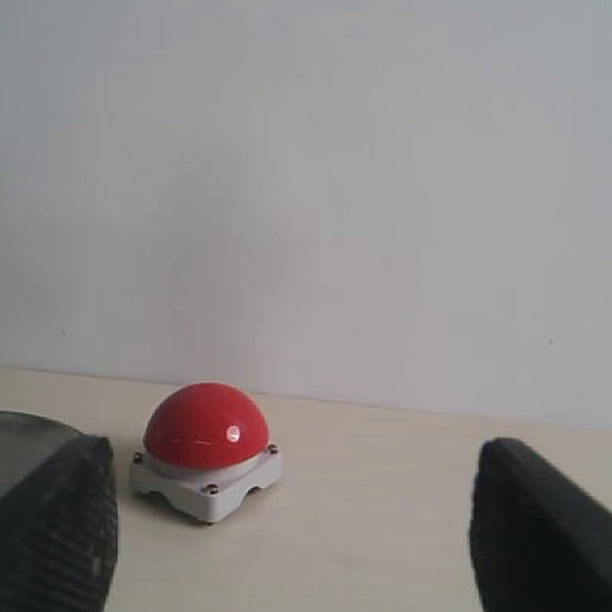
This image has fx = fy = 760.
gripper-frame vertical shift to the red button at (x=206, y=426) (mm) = down 204
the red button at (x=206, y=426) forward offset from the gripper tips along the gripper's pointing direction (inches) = 14.1
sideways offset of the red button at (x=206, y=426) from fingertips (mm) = left 56
